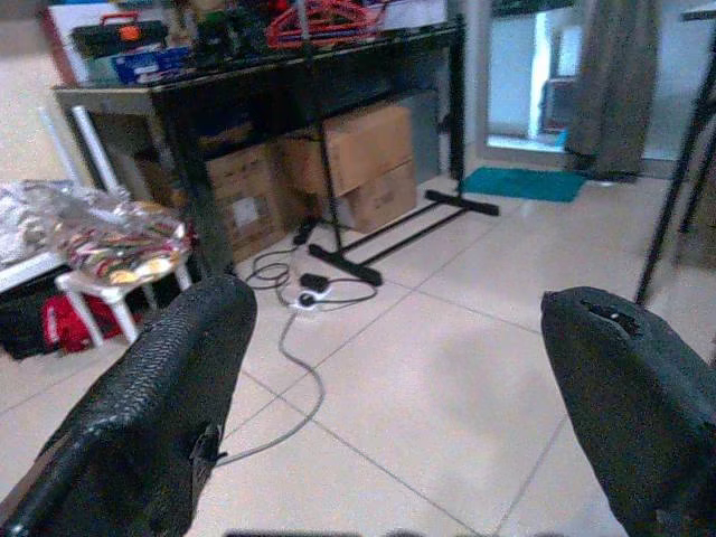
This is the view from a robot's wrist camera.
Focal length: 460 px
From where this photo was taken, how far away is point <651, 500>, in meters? ~0.071 meters.
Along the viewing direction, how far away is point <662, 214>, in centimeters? ~99.4 centimeters.
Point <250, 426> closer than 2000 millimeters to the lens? Yes.
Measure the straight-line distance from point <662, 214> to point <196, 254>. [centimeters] ~115.6 centimeters.
